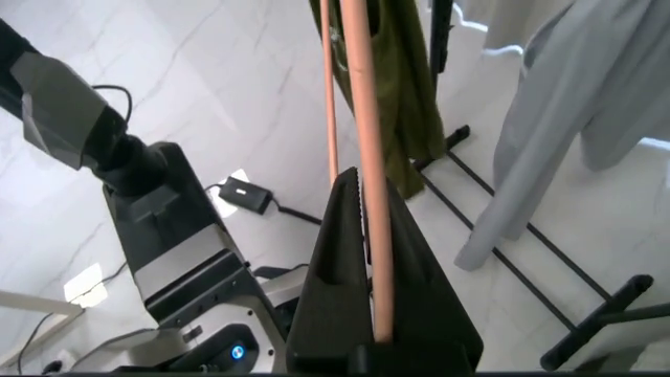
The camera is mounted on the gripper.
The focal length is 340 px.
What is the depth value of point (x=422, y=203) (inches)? ~49 inches.
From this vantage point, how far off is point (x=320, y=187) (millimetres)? ~1340 millimetres.
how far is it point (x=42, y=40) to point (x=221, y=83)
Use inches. ~56 inches.
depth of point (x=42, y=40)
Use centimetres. ~212 centimetres.
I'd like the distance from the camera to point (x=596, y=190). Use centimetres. ~113 centimetres.
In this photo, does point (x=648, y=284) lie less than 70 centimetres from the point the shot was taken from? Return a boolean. False
